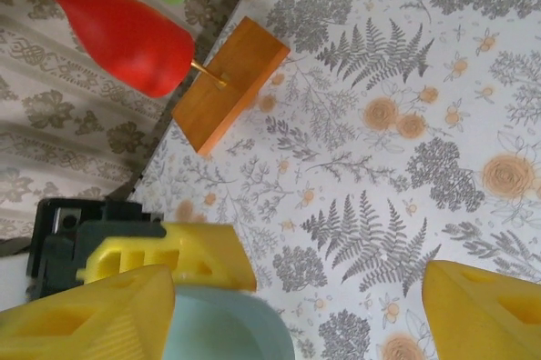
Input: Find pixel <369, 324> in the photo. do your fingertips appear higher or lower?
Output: Higher.
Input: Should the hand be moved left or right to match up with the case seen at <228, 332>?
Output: Left.
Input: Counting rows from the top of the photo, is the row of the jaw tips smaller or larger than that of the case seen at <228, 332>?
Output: Smaller.
